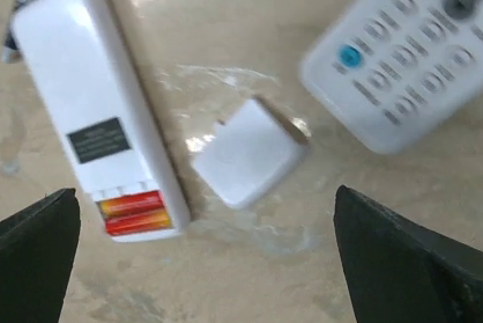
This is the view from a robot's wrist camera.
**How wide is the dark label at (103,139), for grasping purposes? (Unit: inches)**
0.6 inches

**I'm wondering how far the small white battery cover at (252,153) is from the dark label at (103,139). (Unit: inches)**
2.9 inches

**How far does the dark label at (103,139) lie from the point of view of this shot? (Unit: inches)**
8.8 inches

